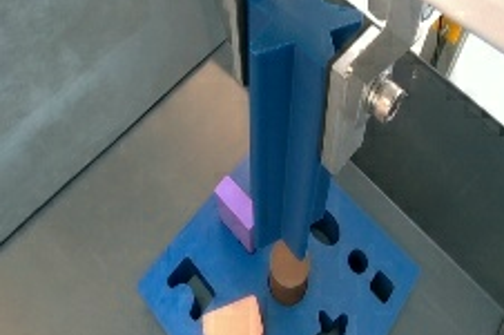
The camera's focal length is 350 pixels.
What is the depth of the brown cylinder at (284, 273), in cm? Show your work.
Actual size: about 3.5 cm
Endpoints: (270, 273), (306, 273)
Apparent size = 306 - 270 = 36 px
Distance from the camera = focal length * actual size / apparent size = 350 * 3.5 / 36 = 34.0 cm
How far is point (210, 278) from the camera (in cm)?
38.8
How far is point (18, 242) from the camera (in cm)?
45.1
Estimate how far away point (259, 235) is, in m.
0.173
